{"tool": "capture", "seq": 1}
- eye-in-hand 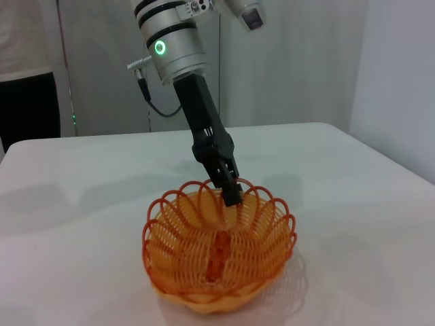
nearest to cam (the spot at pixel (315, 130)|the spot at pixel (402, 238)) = spot at pixel (402, 238)
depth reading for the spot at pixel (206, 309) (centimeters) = 32.5
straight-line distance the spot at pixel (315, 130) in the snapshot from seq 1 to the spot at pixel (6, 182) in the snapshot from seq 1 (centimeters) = 54.4
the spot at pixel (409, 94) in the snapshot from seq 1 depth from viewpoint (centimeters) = 67.7
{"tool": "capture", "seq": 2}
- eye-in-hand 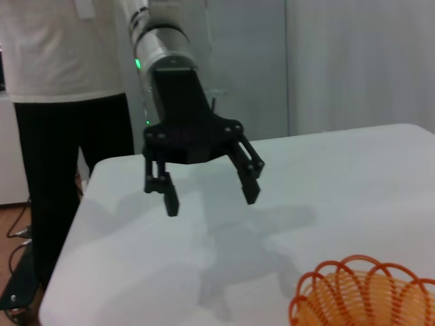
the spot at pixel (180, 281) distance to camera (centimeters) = 41.8
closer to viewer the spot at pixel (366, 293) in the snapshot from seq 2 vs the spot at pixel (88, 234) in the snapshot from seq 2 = spot at pixel (366, 293) in the snapshot from seq 2
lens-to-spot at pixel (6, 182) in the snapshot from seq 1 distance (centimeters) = 55.3
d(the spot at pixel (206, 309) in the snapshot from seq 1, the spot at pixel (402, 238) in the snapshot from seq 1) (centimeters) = 26.3
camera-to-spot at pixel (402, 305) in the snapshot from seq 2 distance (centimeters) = 31.1
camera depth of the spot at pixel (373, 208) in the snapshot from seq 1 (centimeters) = 53.4
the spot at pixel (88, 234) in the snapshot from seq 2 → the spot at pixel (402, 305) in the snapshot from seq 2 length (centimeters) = 35.6
